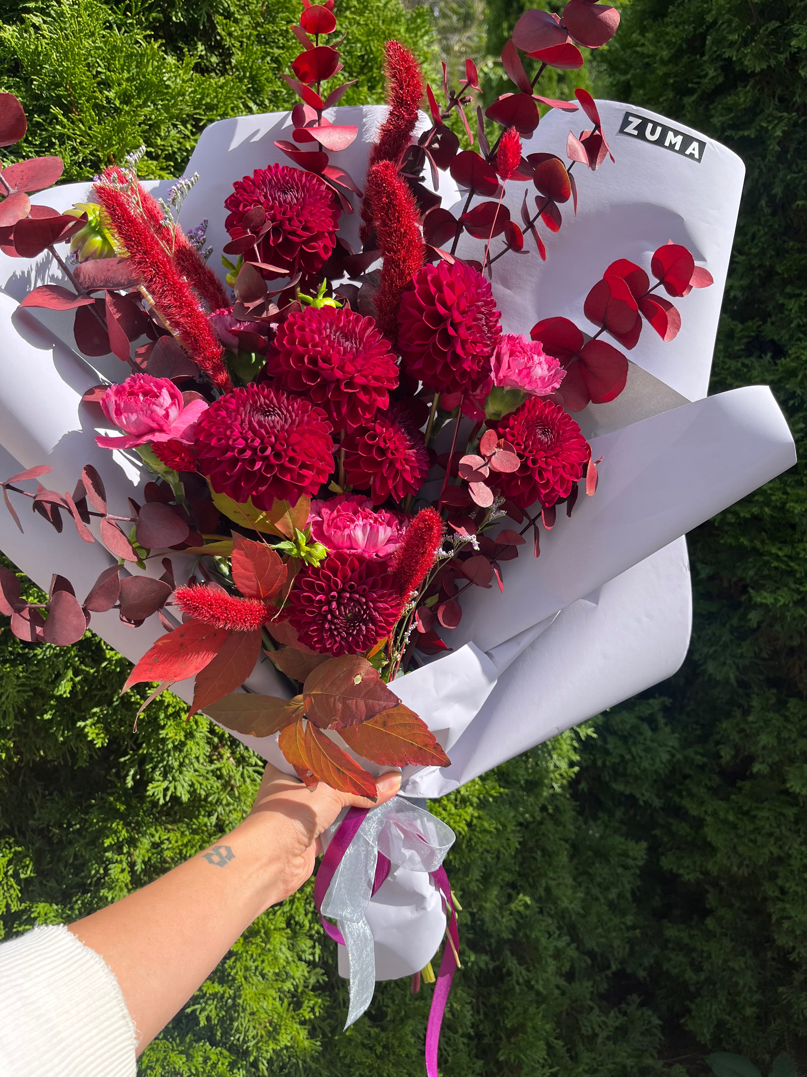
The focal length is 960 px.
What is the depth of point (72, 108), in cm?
94.7
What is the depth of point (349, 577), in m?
0.561
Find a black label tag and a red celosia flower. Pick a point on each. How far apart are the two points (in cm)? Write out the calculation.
Black label tag: pixel (663, 136), depth ≈ 70.1 cm
Red celosia flower: pixel (160, 272), depth ≈ 55.1 cm
Gap across the image ≈ 35.9 cm
Depth gap = 70.1 - 55.1 = 15.0 cm
Distance = sqrt(gap across the image^2 + depth gap^2) = sqrt(35.9^2 + 15.0^2) = 38.9 cm
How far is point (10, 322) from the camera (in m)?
0.607
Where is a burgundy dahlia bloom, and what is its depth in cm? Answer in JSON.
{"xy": [264, 446], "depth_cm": 52.7}
